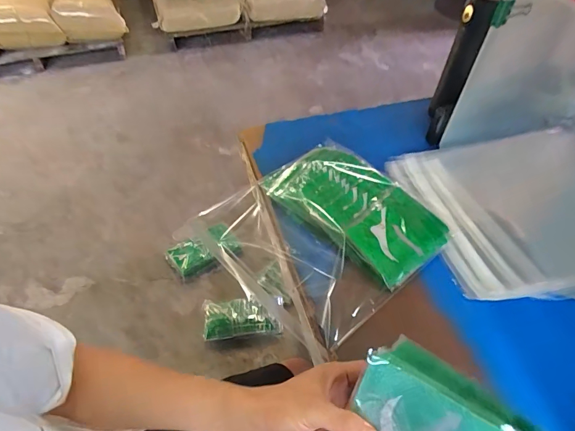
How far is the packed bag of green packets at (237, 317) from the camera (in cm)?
133.2
